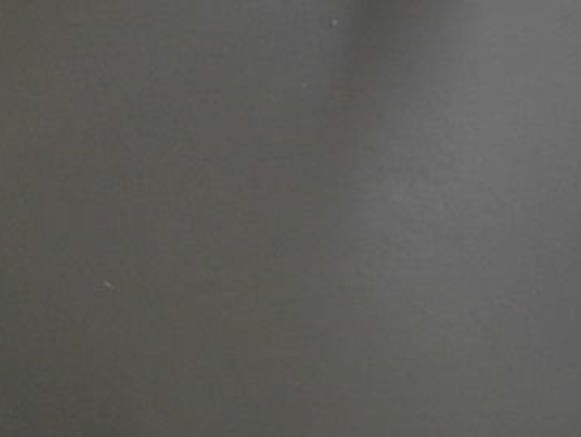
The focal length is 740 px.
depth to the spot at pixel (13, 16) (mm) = 391
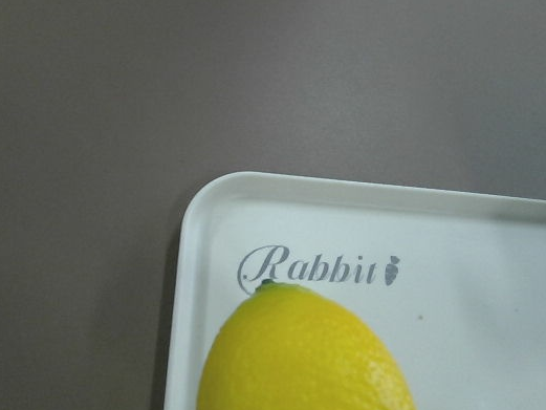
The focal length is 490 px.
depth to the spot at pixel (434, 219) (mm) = 281
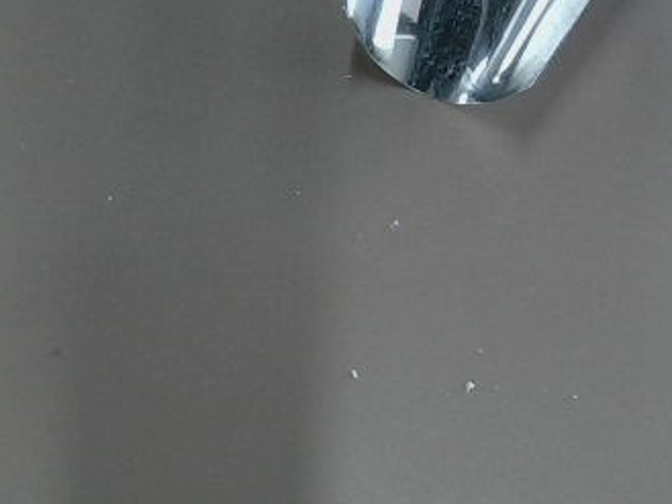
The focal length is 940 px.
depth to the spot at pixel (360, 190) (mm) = 333
